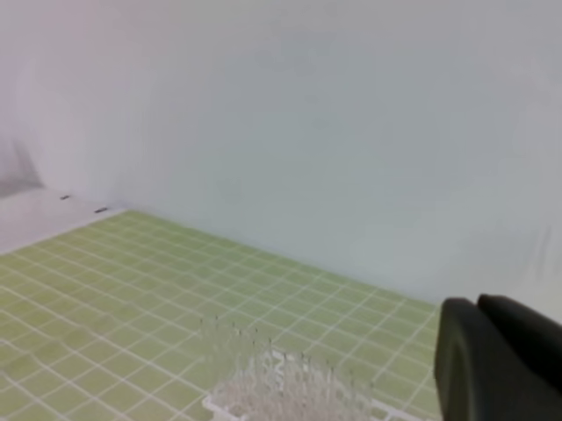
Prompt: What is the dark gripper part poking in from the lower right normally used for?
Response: It's normally used for grasping and holding objects so they can be moved.

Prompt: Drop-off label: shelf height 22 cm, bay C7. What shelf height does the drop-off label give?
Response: The label gives a shelf height of 22 cm.

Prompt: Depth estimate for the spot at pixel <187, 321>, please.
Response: 754 millimeters.

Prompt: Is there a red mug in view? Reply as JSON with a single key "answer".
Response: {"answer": "no"}

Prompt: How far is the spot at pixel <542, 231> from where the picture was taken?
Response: 669 millimeters.

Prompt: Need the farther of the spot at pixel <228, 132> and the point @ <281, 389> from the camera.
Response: The spot at pixel <228, 132>.

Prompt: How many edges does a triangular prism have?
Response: Nine edges

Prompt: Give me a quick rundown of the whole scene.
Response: A green surface with a pale grid of lines runs up to a plain white wall. A pale, bristly or wiry-looking object sits near the bottom centre. Dark gripper parts come in at the lower right.

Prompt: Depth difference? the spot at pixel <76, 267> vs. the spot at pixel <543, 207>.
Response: 261 millimeters.

